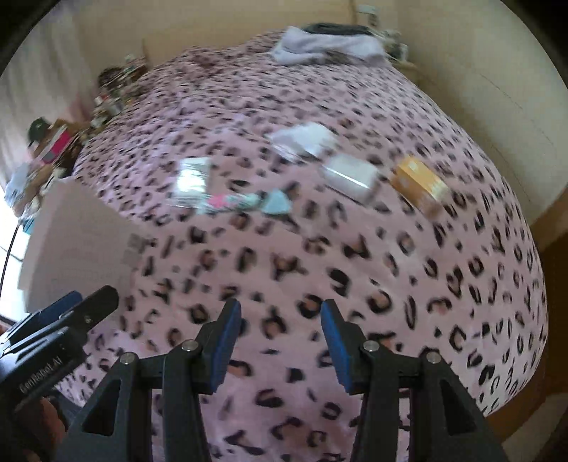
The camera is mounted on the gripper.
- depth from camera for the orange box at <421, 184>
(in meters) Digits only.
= 0.264
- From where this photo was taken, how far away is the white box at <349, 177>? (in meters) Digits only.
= 0.304
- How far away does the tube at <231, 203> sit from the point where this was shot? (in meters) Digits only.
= 0.340
